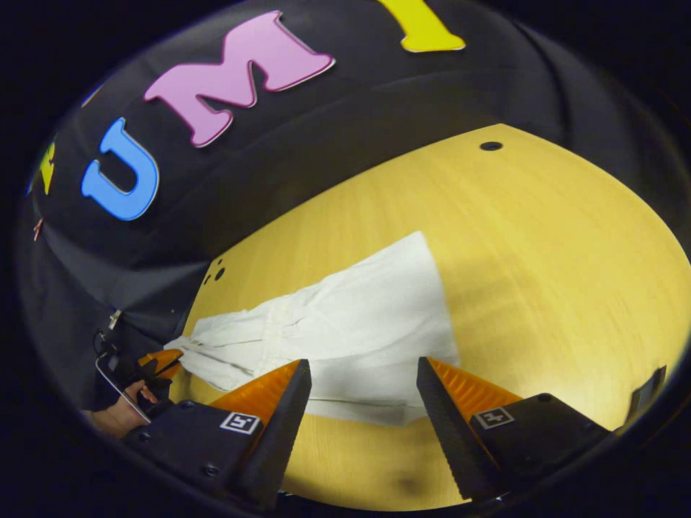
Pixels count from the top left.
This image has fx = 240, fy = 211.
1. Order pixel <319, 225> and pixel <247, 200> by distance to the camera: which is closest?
pixel <319, 225>
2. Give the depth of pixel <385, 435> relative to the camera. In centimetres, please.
14.4 cm
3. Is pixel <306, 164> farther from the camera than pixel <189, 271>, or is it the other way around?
pixel <189, 271>
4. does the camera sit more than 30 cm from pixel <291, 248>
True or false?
true
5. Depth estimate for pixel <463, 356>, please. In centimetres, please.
16.6 cm
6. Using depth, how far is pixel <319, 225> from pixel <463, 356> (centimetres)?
37.3 cm
